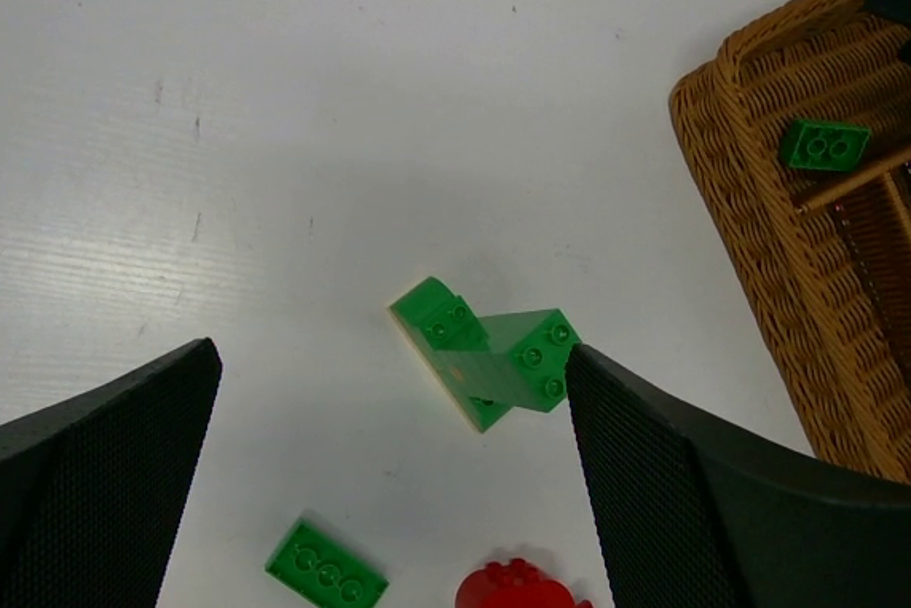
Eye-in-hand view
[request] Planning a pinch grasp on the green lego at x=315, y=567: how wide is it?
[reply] 3.2 cm.
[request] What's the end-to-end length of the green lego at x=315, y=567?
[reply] 6.4 cm.
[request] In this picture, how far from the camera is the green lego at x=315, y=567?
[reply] 34.2 cm.
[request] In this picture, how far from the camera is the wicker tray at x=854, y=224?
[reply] 45.9 cm.
